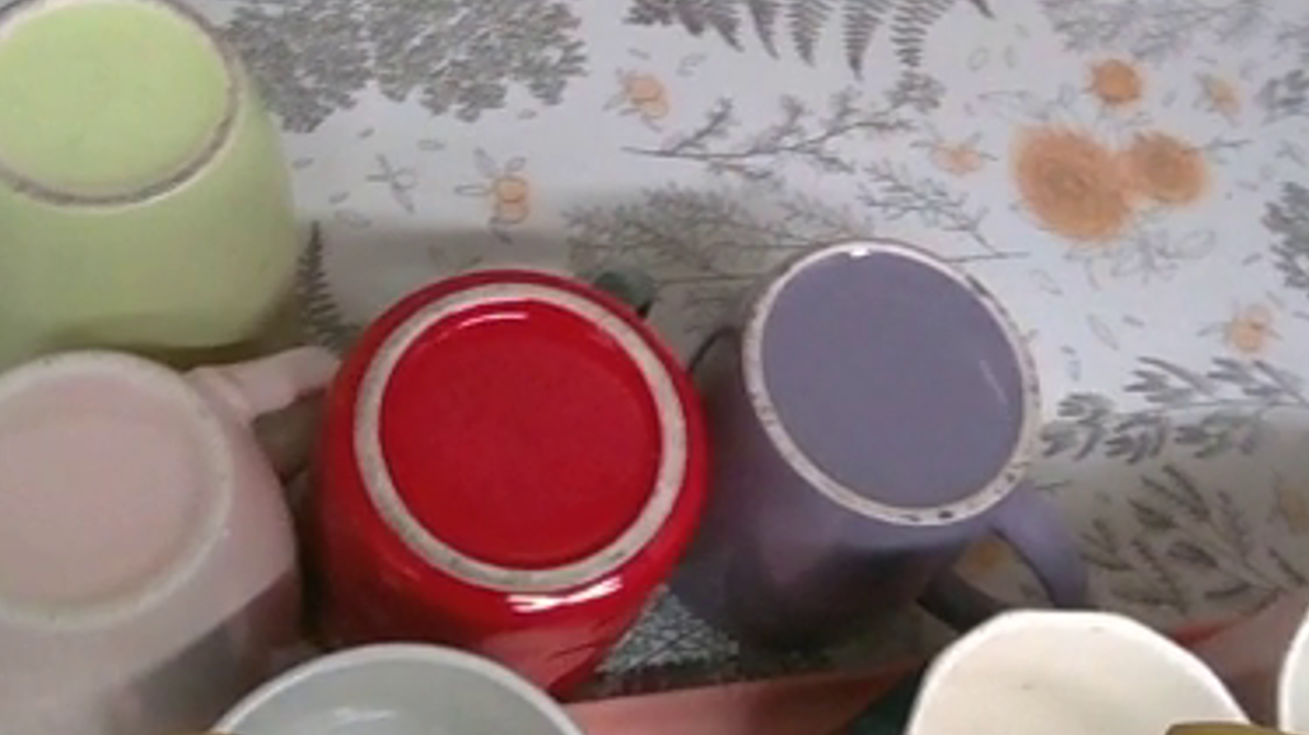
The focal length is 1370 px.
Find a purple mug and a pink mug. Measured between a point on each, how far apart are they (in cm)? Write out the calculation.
Purple mug: at (869, 397), depth ≈ 31.3 cm
Pink mug: at (99, 551), depth ≈ 23.8 cm
Gap across the image ≈ 14.6 cm
Depth gap = 31.3 - 23.8 = 7.5 cm
Distance = √(gap across the image² + depth gap²) = √(14.6² + 7.5²) = 16.4 cm
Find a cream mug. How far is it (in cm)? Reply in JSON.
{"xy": [117, 211], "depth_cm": 26.8}
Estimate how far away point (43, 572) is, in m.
0.234
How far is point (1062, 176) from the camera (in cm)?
47.6
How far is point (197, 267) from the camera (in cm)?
28.5
